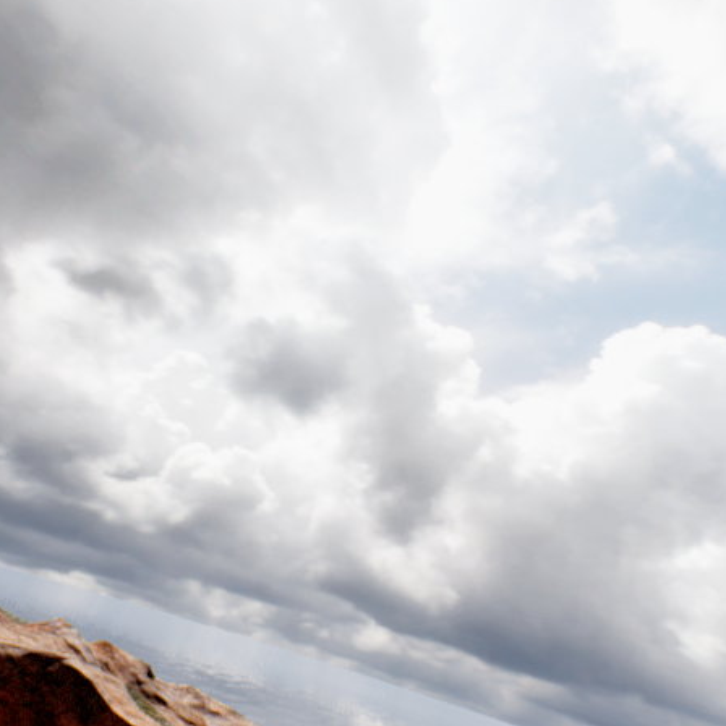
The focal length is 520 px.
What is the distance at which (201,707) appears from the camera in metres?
47.1

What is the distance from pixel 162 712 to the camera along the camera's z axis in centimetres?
4226

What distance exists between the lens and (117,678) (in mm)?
40018

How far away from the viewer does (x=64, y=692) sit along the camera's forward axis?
26931 mm

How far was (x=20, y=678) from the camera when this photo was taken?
26.6 m

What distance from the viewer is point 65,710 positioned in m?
26.5

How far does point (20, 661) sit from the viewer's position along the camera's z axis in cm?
2719

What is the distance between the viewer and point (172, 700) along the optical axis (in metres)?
45.1

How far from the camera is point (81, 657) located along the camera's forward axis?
1445 inches
